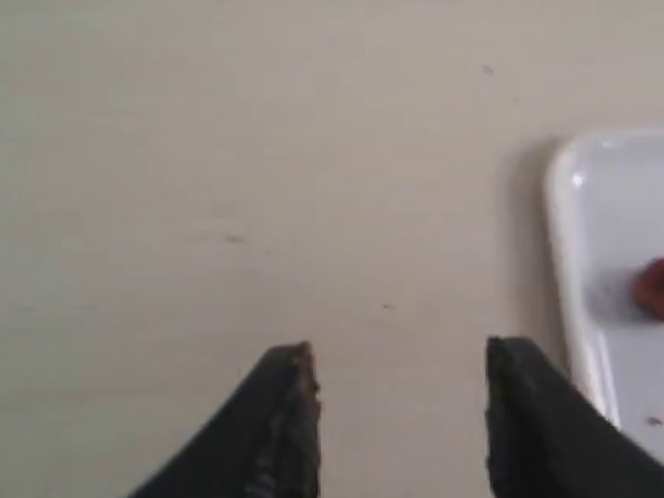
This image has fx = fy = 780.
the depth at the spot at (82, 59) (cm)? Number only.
38.3
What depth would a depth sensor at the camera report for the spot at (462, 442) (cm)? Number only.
32.8
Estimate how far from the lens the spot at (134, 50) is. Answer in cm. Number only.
38.6
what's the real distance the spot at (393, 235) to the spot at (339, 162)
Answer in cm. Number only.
4.4
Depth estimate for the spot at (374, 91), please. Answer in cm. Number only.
38.4
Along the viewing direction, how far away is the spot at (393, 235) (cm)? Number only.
35.8
